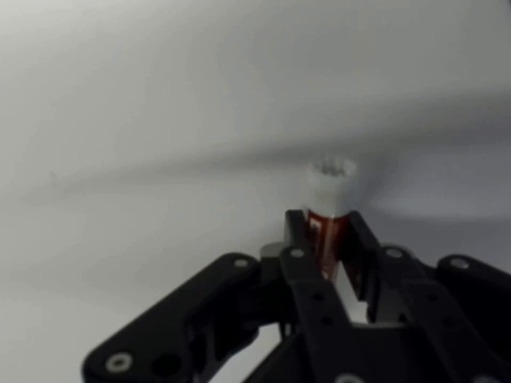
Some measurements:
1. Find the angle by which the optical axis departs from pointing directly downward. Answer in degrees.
20 degrees.
